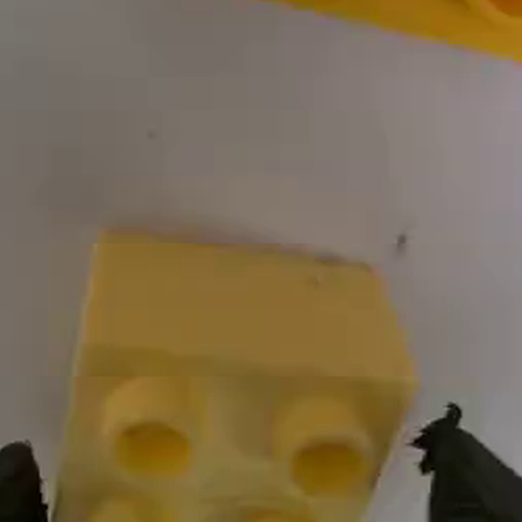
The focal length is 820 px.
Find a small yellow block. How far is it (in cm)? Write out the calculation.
Position in the image: (244, 383)
Endpoints: (71, 406), (388, 452)
Size in the image = √((388 - 71)² + (452 - 406)²) = 320 px
Physical size ≈ 3.2 cm
Depth = focal length × physical size / size in the image = 820 × 3.2 / 320 = 8.2 cm
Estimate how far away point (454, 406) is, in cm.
10.6
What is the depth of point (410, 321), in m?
0.100
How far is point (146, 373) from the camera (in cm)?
7.6
